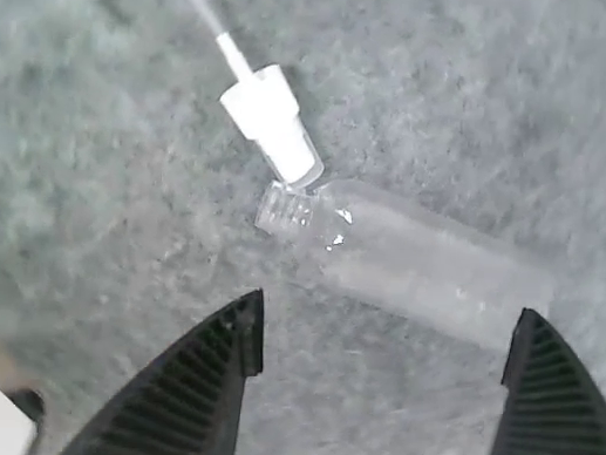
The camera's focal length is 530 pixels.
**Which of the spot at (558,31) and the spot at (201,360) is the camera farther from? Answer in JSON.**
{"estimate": "spot at (558,31)"}

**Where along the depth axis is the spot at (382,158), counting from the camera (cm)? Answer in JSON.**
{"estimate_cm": 22.4}

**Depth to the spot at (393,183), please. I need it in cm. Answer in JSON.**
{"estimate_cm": 22.8}

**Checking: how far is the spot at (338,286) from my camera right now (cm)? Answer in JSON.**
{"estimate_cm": 23.4}

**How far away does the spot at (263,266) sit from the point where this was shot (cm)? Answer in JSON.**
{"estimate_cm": 22.3}

